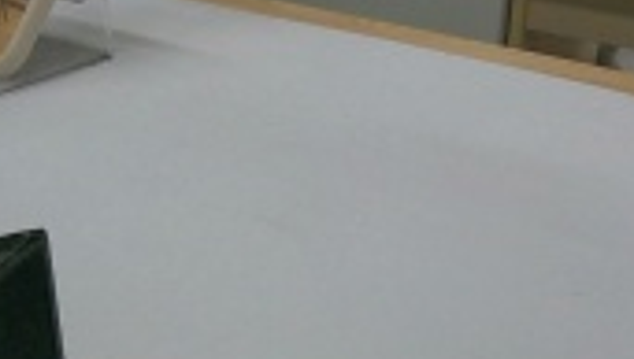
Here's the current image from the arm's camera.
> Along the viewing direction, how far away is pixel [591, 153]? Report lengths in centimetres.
approximately 35.7 centimetres
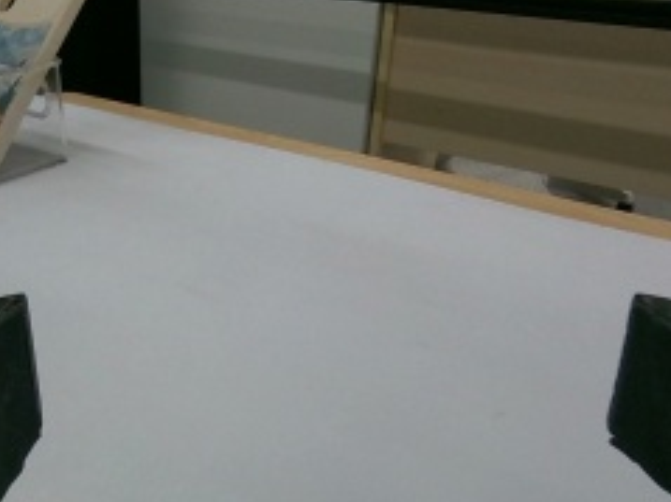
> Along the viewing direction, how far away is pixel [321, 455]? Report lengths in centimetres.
approximately 20.4 centimetres
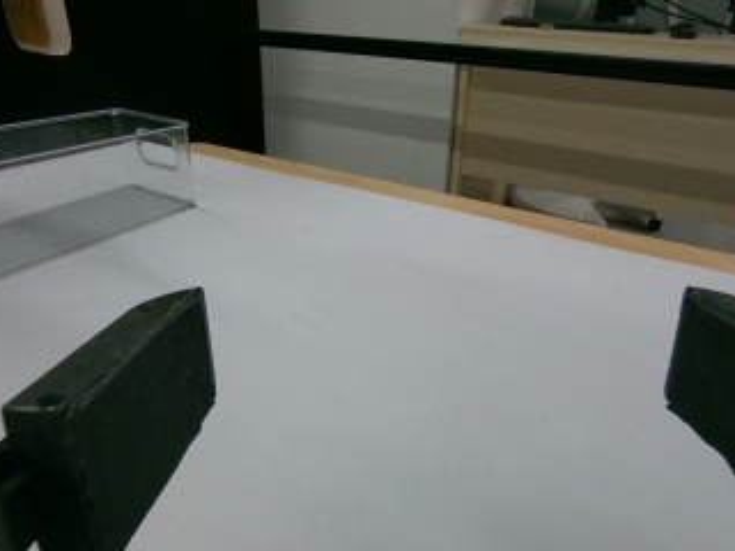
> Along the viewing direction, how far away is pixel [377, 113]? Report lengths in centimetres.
approximately 159.8 centimetres
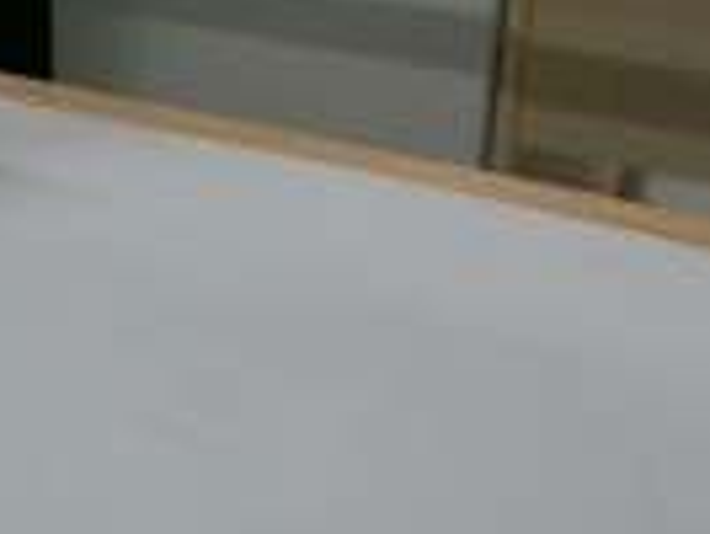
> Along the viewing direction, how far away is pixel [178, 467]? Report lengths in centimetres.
approximately 28.0 centimetres
